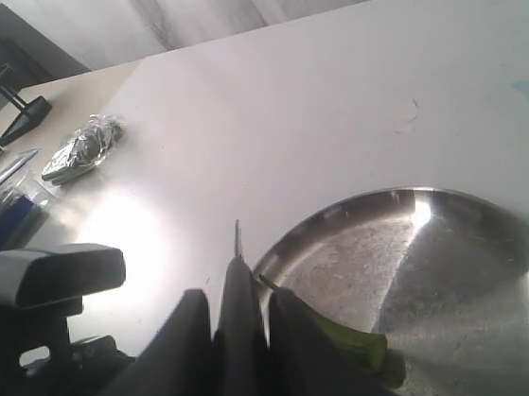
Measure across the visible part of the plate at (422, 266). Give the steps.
Real span ≈ 12.3 cm
Opposite edges: (396, 350), (511, 215)
Apparent span = √((511 - 396)² + (350 - 215)²) = 177 px
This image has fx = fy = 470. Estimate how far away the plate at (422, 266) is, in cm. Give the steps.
Distance = focal length · real span / apparent span = 470 · 12.3 / 177 = 32.7 cm
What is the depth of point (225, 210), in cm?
57.0
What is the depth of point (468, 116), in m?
0.426
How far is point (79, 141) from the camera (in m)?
0.902
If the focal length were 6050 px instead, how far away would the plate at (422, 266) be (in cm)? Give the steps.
Distance = focal length · real span / apparent span = 6050 · 12.3 / 177 = 420.4 cm
